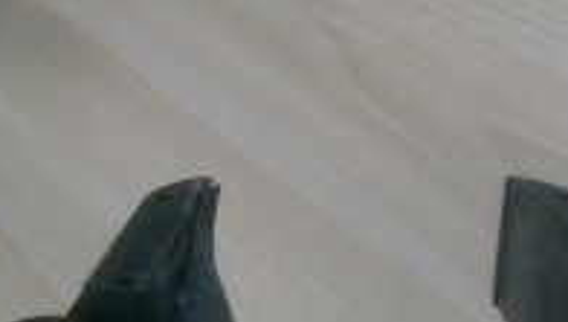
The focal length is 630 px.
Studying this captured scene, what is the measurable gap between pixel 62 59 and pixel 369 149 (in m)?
0.143

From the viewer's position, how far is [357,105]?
0.806 feet

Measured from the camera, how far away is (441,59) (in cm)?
25.5

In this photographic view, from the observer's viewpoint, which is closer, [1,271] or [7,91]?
[1,271]

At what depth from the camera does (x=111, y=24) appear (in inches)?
11.46

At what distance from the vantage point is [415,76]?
0.824ft

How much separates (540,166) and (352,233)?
0.071m

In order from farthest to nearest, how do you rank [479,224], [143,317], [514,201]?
[479,224]
[514,201]
[143,317]

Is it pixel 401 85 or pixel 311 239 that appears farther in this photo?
pixel 401 85

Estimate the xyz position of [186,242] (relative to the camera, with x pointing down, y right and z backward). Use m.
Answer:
(0.011, -0.013, -0.086)

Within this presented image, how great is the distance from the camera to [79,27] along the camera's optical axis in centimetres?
29.3

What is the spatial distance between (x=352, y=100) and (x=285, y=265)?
0.075 metres

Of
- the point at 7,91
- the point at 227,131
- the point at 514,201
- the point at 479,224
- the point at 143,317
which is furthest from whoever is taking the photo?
the point at 7,91

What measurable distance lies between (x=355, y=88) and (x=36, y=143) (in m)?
0.129

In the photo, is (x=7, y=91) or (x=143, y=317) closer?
(x=143, y=317)

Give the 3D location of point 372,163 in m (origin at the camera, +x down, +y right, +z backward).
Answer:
(0.001, 0.032, -0.229)

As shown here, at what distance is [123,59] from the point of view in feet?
0.907

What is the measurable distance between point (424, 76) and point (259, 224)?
0.298ft

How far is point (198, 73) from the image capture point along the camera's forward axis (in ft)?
0.872

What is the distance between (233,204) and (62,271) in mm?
63

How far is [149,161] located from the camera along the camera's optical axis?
0.241 meters

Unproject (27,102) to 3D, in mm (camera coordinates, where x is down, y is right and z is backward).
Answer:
(-24, -107, -267)

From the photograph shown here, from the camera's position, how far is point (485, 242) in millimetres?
205
